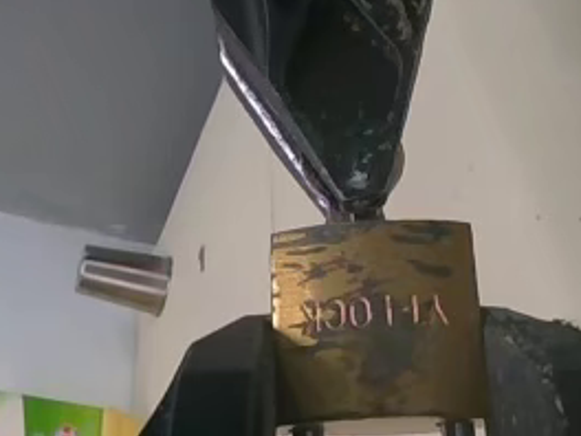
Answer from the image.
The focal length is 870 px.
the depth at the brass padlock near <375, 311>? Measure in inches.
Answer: Looks like 3.7 inches.
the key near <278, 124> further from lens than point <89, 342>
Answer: no
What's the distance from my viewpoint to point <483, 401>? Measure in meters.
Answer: Approximately 0.093 meters.
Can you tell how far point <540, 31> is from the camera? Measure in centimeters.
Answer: Roughly 25.0 centimeters from the viewpoint.
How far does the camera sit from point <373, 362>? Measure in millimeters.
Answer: 93 millimeters.
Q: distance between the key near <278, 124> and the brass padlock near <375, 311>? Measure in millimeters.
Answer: I get 27 millimeters.
